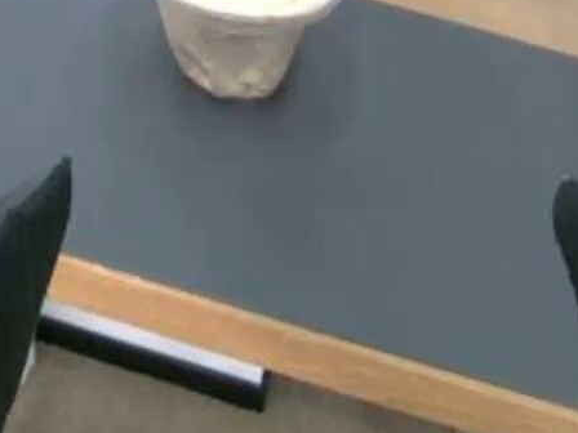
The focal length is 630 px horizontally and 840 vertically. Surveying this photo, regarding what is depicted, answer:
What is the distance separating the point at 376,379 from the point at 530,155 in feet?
0.772

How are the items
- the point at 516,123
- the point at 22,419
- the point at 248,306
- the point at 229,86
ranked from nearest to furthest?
the point at 248,306
the point at 229,86
the point at 516,123
the point at 22,419

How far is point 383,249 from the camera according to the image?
37.3cm

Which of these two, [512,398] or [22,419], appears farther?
[22,419]

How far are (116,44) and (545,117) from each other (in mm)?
354

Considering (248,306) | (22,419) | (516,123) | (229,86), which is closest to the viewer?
(248,306)

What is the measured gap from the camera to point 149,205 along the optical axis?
34.9 cm

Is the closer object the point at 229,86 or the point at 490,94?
the point at 229,86

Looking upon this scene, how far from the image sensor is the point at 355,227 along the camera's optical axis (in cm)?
38.1

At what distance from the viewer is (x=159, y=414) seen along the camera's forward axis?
56.84 inches

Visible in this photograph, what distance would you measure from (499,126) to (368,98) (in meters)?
0.109

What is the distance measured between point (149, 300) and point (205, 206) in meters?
0.065

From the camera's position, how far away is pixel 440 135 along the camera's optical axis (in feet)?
1.586

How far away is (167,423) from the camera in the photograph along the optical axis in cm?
143.2

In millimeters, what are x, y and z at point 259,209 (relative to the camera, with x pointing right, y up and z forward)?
(-17, 3, 371)

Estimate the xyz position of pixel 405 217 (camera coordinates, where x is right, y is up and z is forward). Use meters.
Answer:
(0.073, 0.000, 0.398)

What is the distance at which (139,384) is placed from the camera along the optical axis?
4.885ft

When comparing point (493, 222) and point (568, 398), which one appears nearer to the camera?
point (568, 398)

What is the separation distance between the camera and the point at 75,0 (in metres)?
0.497

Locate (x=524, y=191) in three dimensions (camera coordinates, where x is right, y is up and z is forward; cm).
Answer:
(16.5, 1.3, 44.8)

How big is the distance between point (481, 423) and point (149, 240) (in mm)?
188

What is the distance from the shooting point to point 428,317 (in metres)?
0.342

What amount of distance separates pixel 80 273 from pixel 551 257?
0.925 ft
